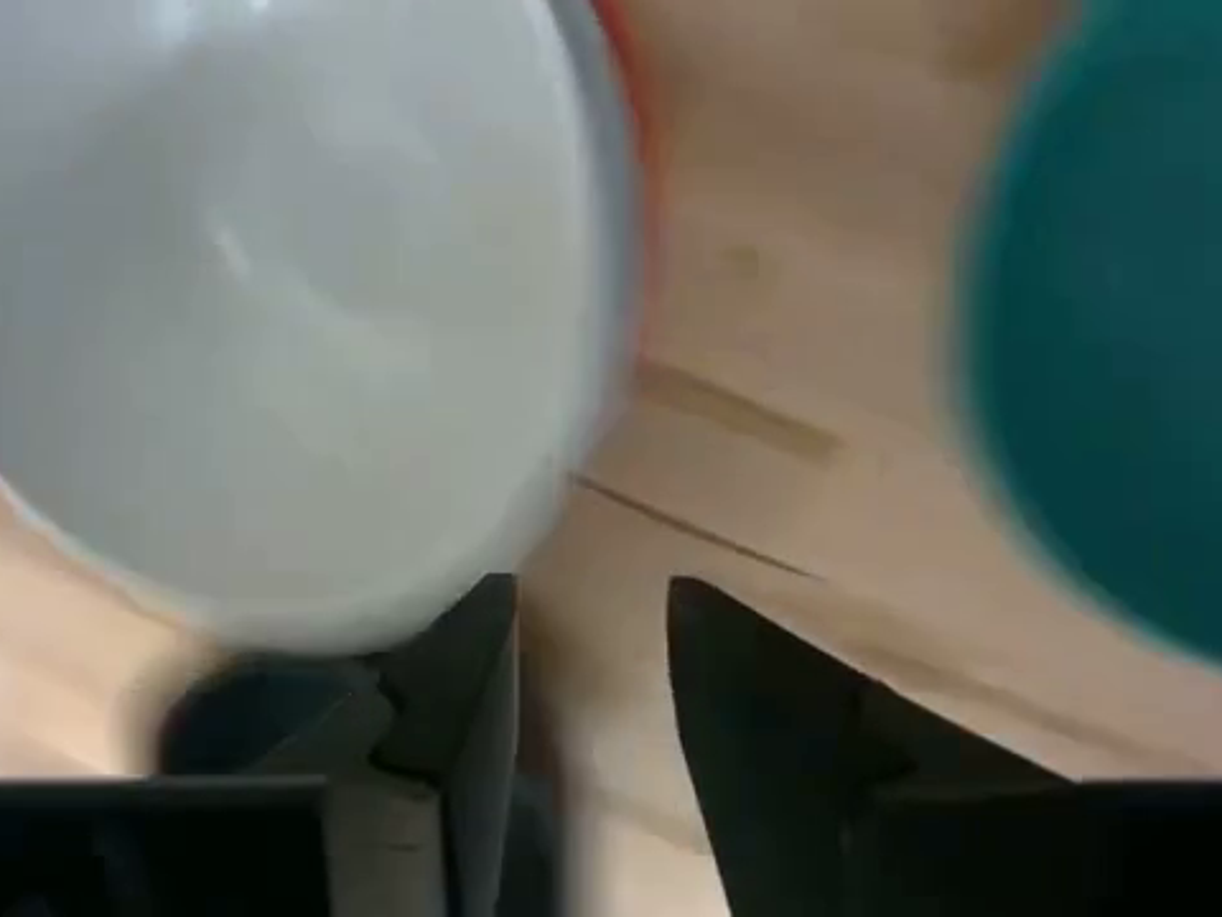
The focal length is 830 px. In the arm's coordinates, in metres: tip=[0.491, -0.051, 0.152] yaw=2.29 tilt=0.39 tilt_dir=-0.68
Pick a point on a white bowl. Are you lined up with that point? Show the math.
White bowl: at (350, 189)
Where the gripper would land: (743, 354)
Error right in the image ≈ -0.101 m
Error up in the image ≈ 0.042 m
Image right, in the arm's axes = (cos(yaw), sin(yaw)) = (cos(2.29), sin(2.29)) = (-0.659, 0.752)
Image up, in the arm's axes = (-sin(yaw), cos(yaw)) = (-0.752, -0.659)
Move = error right × image right + error up × image up = -0.101 × (-0.659, 0.752) + 0.042 × (-0.752, -0.659) = (0.035, -0.104) m
New position = tip + move = (0.491, -0.051) + (0.035, -0.104) = (0.526, -0.155) m
Length of the move = √(0.035² + (-0.104)²) = 0.110 m
Lined up (within 0.02 m)? 0.110 ≥ 0.02, so no
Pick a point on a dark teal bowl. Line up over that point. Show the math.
Dark teal bowl: at (1141, 327)
Where the gripper would land: (743, 354)
Error right in the image ≈ 0.086 m
Error up in the image ≈ 0.016 m
Image right, in the arm's axes = (cos(yaw), sin(yaw)) = (cos(2.29), sin(2.29)) = (-0.659, 0.752)
Image up, in the arm's axes = (-sin(yaw), cos(yaw)) = (-0.752, -0.659)
Move = error right × image right + error up × image up = 0.086 × (-0.659, 0.752) + 0.016 × (-0.752, -0.659) = (-0.069, 0.054) m
New position = tip + move = (0.491, -0.051) + (-0.069, 0.054) = (0.422, 0.003) m
Length of the move = √((-0.069)² + 0.054²) = 0.088 m
Lined up to begin with (within 0.02 m)? 0.088 ≥ 0.02, so no
